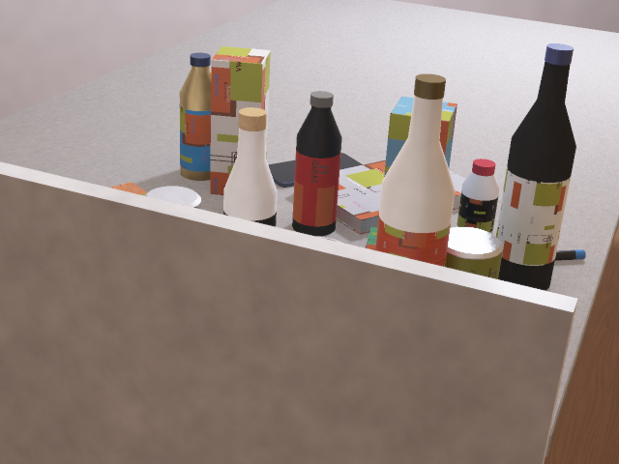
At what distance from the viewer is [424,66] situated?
205.9 cm

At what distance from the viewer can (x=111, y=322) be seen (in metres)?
0.764

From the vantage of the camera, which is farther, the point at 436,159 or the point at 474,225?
the point at 474,225

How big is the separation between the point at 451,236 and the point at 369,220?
0.842 ft

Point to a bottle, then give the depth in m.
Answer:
(479,197), 1.250 m

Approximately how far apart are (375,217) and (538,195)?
0.855 ft

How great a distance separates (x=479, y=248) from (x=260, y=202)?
9.60 inches

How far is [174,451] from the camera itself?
0.794 meters

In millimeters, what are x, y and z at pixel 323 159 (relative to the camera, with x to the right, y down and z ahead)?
(18, -94, 1226)

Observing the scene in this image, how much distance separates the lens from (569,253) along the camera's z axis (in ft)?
4.079

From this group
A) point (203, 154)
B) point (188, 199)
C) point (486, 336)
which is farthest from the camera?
point (203, 154)

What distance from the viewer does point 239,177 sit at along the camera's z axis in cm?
103.1

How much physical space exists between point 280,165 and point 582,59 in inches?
40.57

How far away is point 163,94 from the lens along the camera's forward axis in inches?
70.32

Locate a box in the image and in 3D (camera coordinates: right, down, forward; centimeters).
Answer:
(229,95), at (-11.1, -19.1, 131.1)

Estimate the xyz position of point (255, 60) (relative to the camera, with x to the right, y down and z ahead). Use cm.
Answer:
(-7.4, -23.7, 129.9)

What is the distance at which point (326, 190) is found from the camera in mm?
1247

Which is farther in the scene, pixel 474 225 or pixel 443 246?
pixel 474 225

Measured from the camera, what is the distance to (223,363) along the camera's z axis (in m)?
0.734
